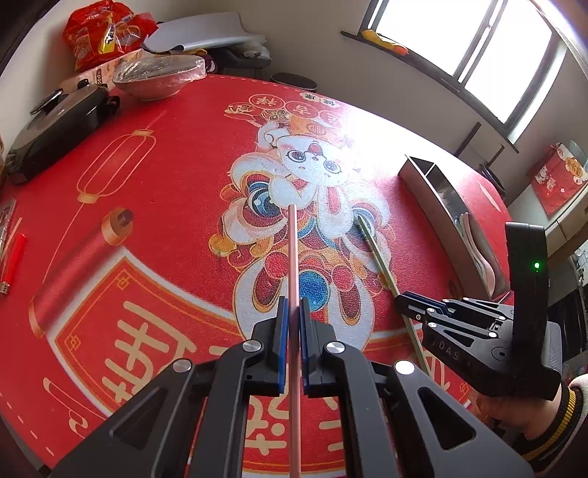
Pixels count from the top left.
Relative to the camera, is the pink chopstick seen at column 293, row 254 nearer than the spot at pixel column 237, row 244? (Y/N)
Y.
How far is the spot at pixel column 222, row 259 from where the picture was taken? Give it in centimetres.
20 centimetres.
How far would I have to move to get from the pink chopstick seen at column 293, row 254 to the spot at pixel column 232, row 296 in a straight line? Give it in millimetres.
71 millimetres.
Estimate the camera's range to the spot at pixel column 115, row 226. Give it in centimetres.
18 centimetres.
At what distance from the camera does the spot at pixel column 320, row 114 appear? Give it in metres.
0.41 metres.
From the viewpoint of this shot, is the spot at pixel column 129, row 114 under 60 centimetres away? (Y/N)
Y.
